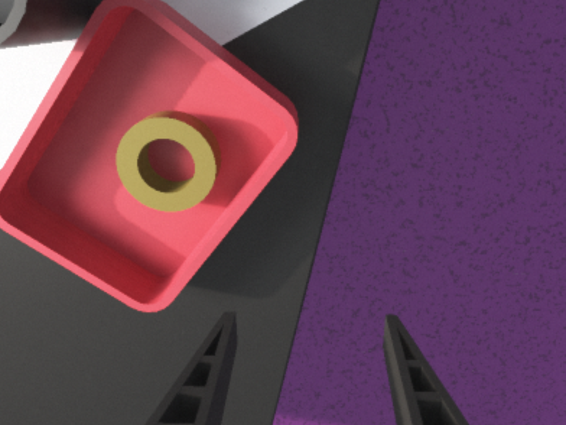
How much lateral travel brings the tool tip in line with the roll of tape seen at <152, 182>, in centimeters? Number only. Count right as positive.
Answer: -9.2
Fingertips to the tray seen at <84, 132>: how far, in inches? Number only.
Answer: 7.3
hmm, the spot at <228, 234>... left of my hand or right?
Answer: left
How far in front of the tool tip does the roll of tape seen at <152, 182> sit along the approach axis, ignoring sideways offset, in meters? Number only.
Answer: 0.110
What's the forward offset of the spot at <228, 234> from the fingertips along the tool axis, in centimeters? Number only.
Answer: 12.7
